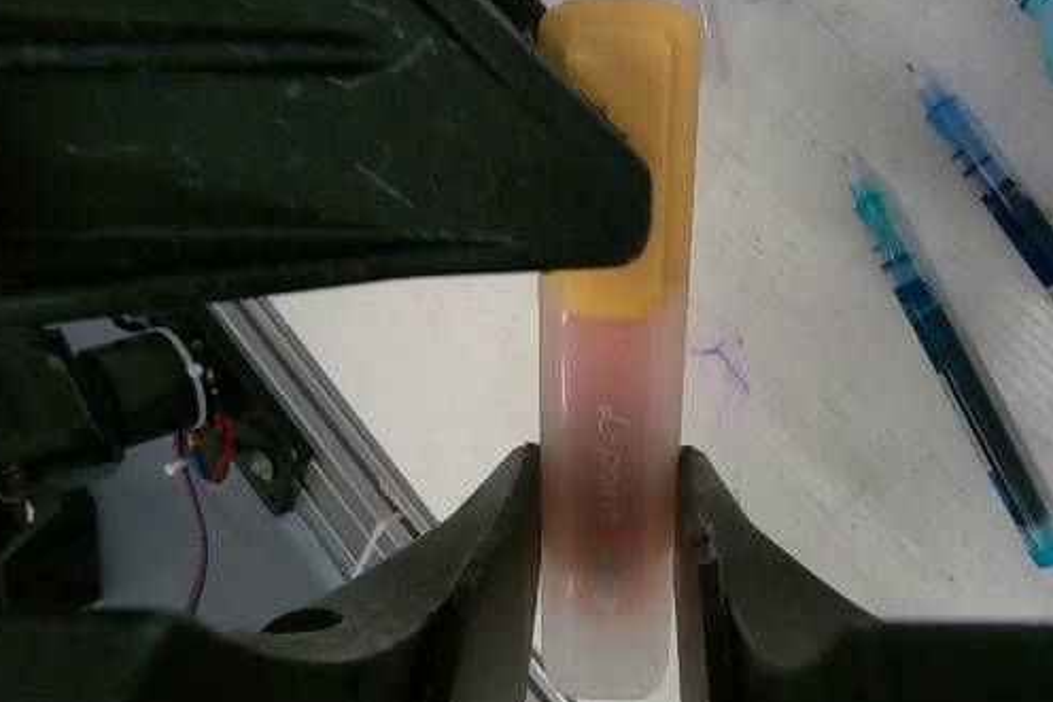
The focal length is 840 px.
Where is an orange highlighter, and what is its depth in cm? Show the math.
Position in the image: (612, 323)
Opposite edges: (540, 348), (684, 348)
Span in pixels = 684 - 540 = 144 px
Physical span ≈ 2.3 cm
Depth = focal length * physical span / span in pixels = 840 * 2.3 / 144 = 13.4 cm
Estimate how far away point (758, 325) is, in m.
0.265
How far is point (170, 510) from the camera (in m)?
0.630
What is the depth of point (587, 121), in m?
0.093
